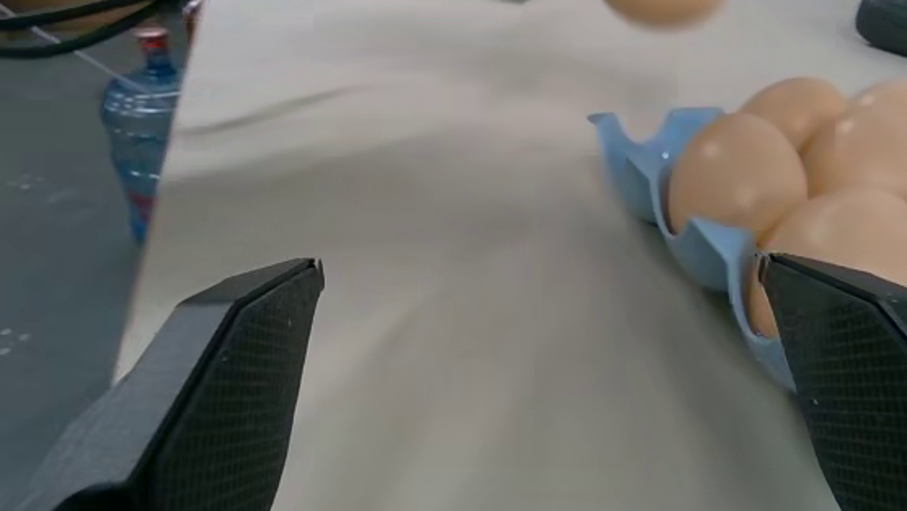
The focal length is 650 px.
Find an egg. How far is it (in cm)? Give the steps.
Pixel: (738, 177)
Endpoints: (672, 171), (805, 179)
Span in pixels = √((805 − 672)² + (179 − 171)²) = 133 px
Real span ≈ 4.0 cm
Distance from the camera = focal length × real span ÷ span in pixels = 650 × 4.0 ÷ 133 = 19.5 cm
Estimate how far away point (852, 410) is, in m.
0.077
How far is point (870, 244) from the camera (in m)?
0.157
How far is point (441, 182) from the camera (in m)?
0.261
